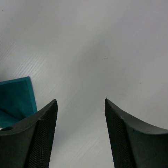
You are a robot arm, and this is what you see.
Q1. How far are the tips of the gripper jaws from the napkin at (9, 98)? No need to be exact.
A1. 25cm

